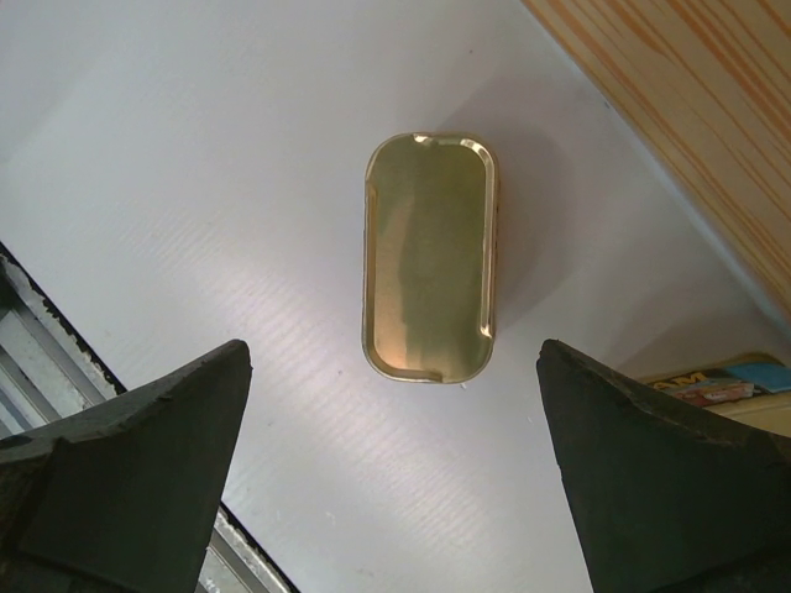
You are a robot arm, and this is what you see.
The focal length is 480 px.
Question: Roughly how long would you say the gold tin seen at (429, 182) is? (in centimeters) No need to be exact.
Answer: 9

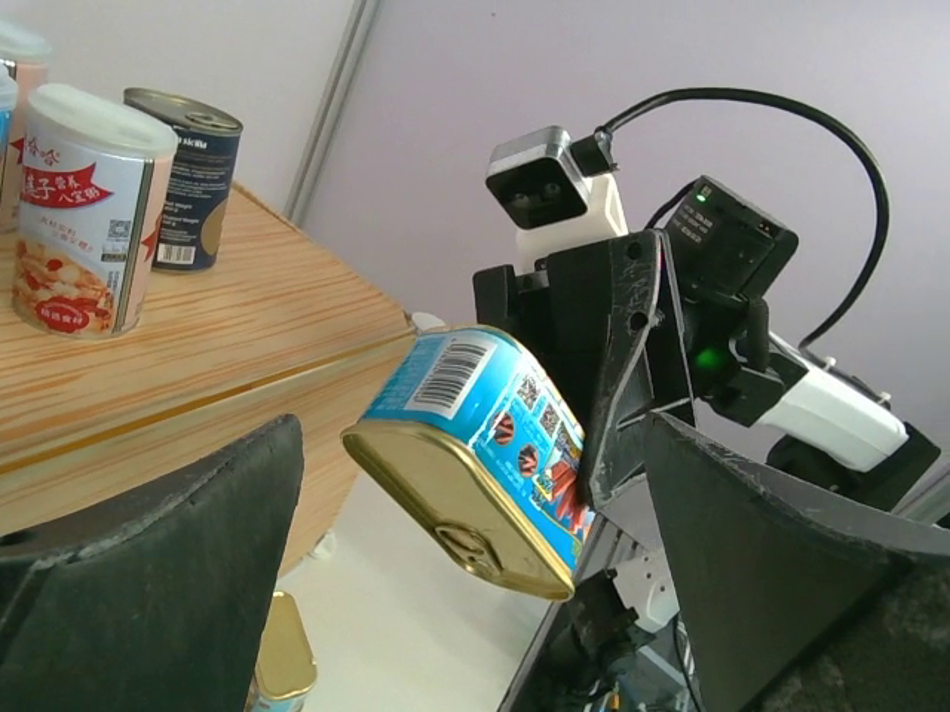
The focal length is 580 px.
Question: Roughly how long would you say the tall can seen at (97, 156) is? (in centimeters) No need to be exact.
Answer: 13

